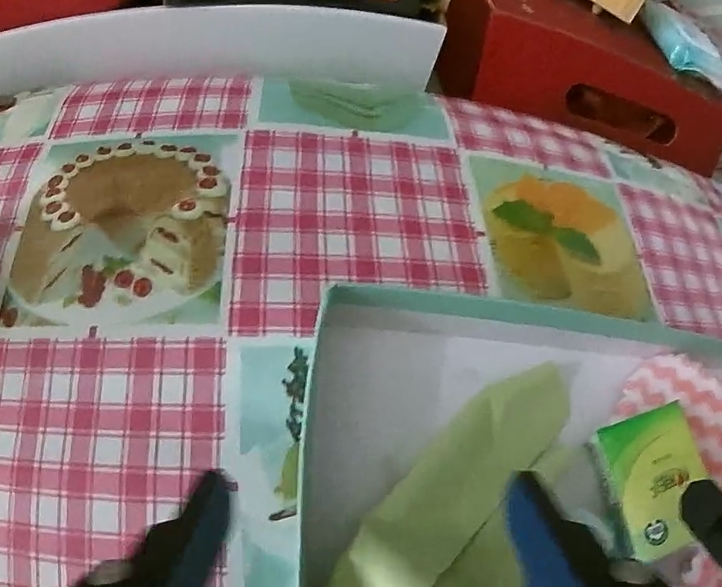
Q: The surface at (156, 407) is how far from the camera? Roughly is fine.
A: About 17 centimetres.
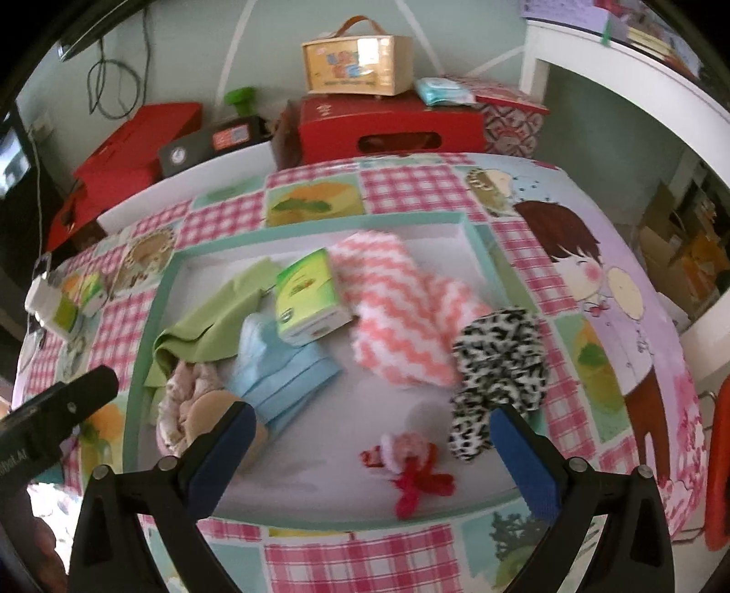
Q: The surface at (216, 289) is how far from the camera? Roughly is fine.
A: About 24 centimetres.
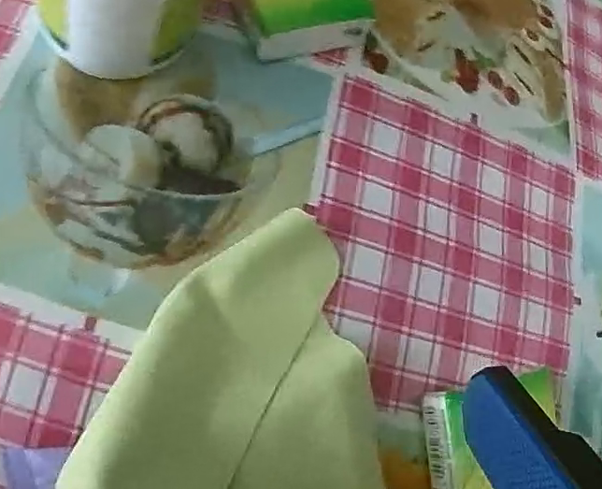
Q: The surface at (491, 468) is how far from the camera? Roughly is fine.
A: About 10 centimetres.
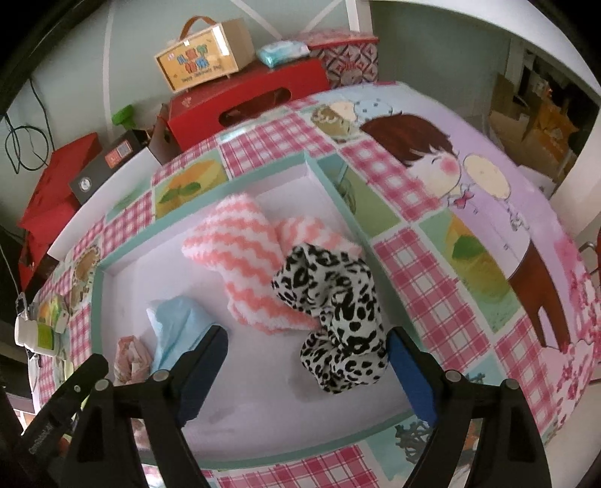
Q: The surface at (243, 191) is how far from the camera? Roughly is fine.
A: About 22 centimetres.
